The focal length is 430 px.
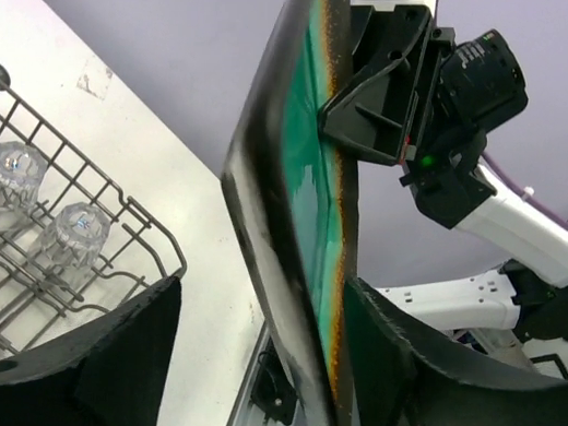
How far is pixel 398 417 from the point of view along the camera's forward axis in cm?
6.8

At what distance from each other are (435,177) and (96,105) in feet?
1.708

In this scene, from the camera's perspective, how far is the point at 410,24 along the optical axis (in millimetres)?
268

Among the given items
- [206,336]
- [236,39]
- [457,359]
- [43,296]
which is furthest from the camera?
[236,39]

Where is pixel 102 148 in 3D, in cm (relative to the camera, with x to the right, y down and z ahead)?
(-26.1, -9.3, 61.1)

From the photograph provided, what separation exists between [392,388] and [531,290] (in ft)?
1.632

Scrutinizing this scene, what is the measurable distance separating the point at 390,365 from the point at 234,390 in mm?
496

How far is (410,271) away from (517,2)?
1.581ft

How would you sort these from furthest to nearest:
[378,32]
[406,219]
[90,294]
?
1. [406,219]
2. [90,294]
3. [378,32]

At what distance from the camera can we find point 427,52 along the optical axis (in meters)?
0.287

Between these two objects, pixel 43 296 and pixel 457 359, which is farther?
pixel 43 296

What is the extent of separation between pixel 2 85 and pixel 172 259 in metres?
0.279

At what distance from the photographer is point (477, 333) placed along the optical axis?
1.816ft

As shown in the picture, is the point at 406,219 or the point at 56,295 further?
the point at 406,219

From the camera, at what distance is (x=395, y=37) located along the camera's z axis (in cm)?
26.5

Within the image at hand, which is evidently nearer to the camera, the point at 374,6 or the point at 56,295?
the point at 374,6

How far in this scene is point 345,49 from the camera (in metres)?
0.251

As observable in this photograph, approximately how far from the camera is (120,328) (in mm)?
96

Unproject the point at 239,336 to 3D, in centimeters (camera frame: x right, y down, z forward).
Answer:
(-6.2, 17.4, 59.0)

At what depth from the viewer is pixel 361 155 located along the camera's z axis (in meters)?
0.276

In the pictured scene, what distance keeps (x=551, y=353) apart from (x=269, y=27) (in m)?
0.656

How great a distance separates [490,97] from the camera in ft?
1.089

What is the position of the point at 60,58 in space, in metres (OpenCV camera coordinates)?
(-0.343, -0.237, 0.657)
